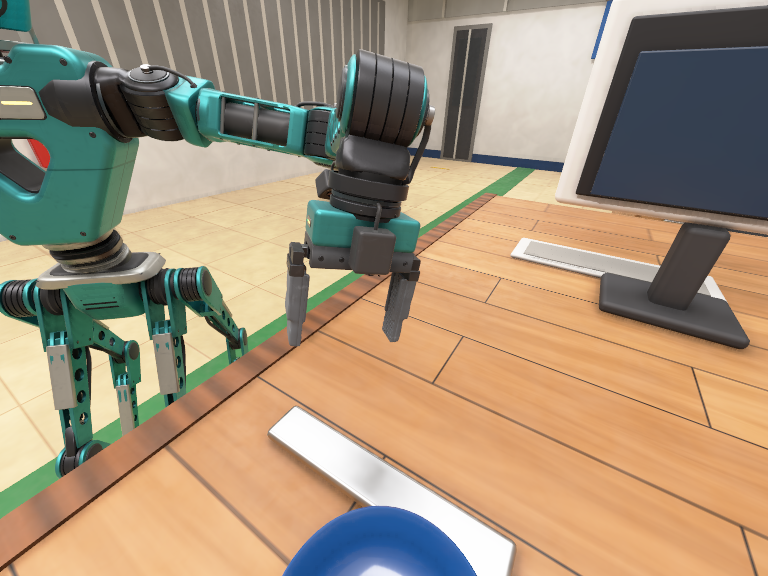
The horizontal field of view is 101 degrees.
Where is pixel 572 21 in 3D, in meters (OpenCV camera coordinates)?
(3.206, -4.533, 5.364)

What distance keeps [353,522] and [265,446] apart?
0.510 ft

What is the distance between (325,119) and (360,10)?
6.740 m

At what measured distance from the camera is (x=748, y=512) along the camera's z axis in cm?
32.3

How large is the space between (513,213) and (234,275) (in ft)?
6.474

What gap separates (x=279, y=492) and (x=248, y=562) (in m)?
0.059

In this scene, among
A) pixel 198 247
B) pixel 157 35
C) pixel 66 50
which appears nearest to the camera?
pixel 66 50

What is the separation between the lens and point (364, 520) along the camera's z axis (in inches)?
10.58

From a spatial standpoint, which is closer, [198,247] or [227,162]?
[198,247]

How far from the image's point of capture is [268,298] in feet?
6.819

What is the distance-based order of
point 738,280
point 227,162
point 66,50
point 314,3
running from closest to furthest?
point 66,50, point 738,280, point 227,162, point 314,3

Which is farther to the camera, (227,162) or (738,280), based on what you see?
(227,162)

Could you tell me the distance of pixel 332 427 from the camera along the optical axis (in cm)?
38.1

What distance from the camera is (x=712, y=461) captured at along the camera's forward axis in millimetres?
369

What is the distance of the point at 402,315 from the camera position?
1.086 ft

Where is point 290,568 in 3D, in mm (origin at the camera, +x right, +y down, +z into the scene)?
(-69, 207, 233)

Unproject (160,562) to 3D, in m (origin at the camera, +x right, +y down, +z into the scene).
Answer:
(-0.196, 0.241, 0.277)

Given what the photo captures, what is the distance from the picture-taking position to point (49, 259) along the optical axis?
2.491 m

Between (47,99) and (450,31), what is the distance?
25.811 feet

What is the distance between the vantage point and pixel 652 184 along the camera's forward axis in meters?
0.546

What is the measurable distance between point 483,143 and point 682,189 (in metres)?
7.230

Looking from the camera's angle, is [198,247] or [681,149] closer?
[681,149]

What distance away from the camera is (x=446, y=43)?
21.246 ft
